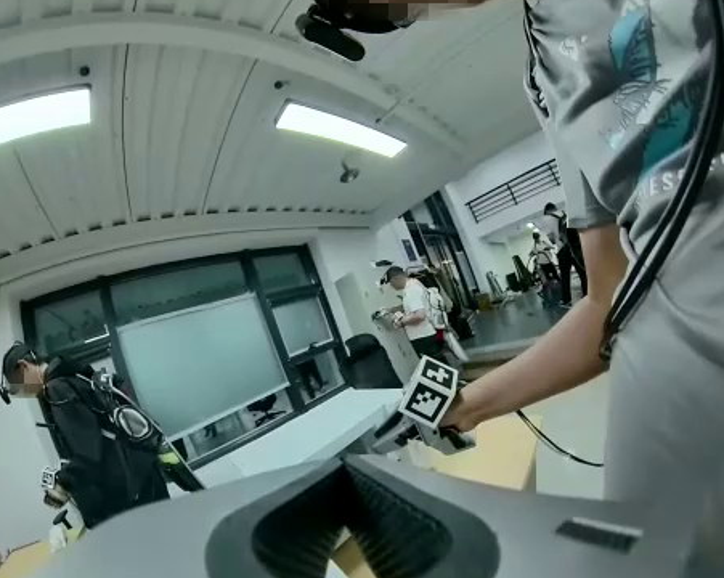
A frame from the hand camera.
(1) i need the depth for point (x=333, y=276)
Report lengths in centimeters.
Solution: Point (x=333, y=276) sits about 312.2 cm away.
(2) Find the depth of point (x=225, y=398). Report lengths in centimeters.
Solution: Looks like 229.1 cm.
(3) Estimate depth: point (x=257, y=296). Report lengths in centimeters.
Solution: Somewhere near 301.1 cm.
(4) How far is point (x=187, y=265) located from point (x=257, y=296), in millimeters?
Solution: That's roughly 970 mm.
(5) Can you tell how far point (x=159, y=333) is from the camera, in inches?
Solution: 81.5 in.
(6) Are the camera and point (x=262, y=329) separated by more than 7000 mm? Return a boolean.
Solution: false
